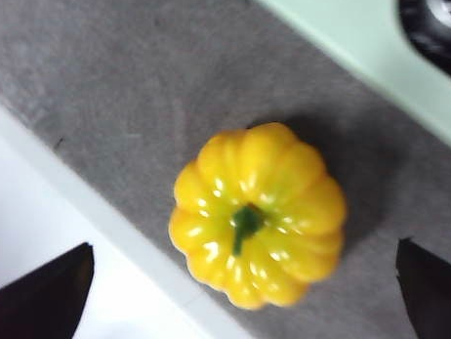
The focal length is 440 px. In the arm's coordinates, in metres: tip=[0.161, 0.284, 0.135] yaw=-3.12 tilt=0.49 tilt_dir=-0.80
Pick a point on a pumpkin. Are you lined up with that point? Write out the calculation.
Pumpkin: pixel (257, 214)
Spot straight below the gripper: (297, 219)
Gap right in the image ≈ -0.017 m
Gap up in the image ≈ 0.001 m
Image right, in the arm's axes = (cos(yaw), sin(yaw)) = (cos(-3.12), sin(-3.12)) = (-1.000, -0.022)
Image up, in the arm's axes = (-sin(yaw), cos(yaw)) = (0.022, -1.000)
Move = gap right × image right + gap up × image up = -0.017 × (-1.000, -0.022) + 0.001 × (0.022, -1.000) = (0.017, -0.001) m
Goal = tip + move = (0.161, 0.284) + (0.017, -0.001) = (0.178, 0.283) m
Distance to move = √(0.017² + (-0.001)²) = 0.017 m
Lined up (within 0.02 m)? 0.017 < 0.02, so yes
